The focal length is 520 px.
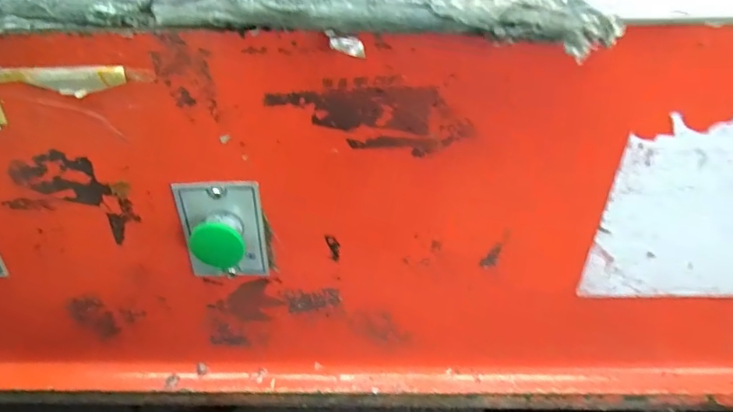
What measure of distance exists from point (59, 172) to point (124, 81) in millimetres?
93

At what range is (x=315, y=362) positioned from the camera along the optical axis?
0.491 meters

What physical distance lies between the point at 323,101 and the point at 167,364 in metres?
0.310

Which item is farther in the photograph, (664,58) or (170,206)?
(170,206)

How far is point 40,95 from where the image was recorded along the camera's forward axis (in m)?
0.316

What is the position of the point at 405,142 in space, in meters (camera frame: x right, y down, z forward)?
(0.025, -0.042, 0.346)

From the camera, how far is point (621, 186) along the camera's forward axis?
14.68 inches

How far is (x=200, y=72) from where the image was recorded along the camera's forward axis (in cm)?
30.9

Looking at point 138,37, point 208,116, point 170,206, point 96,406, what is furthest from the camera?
point 96,406

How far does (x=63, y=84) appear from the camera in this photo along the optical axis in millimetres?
307

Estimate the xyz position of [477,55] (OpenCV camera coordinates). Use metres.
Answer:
(0.065, -0.089, 0.311)

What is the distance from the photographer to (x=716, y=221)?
0.398 m

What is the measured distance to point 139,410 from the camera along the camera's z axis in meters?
0.507

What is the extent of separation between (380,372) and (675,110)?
1.055ft

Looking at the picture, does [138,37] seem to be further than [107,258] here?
No

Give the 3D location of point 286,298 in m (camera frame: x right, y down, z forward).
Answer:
(-0.068, 0.077, 0.437)

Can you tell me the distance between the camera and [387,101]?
326mm

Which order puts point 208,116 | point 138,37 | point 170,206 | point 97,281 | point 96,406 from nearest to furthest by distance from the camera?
point 138,37
point 208,116
point 170,206
point 97,281
point 96,406

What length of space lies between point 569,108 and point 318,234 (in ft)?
0.629

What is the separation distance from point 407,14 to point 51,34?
20.5cm

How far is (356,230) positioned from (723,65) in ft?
0.822

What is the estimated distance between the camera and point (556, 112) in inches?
13.32

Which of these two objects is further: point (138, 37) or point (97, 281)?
point (97, 281)
